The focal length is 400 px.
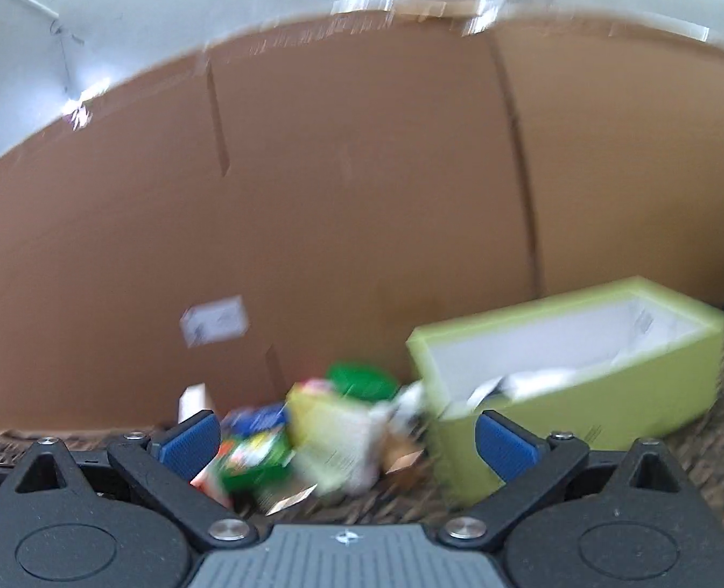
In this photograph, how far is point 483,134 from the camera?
1.384 feet

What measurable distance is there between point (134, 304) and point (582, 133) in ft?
1.983

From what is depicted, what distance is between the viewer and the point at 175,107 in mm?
407

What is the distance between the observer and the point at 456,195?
1.436 feet

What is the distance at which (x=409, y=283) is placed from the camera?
1.505 feet

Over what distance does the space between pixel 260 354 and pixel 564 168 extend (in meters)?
0.435

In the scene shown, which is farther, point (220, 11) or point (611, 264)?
point (220, 11)

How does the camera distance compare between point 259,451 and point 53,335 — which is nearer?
point 259,451

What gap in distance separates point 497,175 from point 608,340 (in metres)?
0.231

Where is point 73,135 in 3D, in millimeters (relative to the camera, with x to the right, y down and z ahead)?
(-385, -222, 408)

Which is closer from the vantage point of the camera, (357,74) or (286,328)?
(357,74)

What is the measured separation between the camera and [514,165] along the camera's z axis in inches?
16.87

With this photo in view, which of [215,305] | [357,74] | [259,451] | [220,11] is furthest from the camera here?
[220,11]

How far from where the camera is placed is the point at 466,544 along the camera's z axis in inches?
1.97

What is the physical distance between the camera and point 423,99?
0.413 meters

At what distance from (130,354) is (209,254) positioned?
18.7 centimetres

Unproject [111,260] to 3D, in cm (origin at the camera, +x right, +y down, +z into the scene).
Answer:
(-32.3, -4.7, 44.7)

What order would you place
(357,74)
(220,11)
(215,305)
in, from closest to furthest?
(357,74) < (215,305) < (220,11)

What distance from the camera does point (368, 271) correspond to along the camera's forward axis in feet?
1.493

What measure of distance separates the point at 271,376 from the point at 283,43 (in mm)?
405

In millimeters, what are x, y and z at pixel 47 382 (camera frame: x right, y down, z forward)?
(-503, 136, 486)

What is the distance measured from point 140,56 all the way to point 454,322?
2385 mm

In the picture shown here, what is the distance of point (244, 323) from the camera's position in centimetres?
46.6
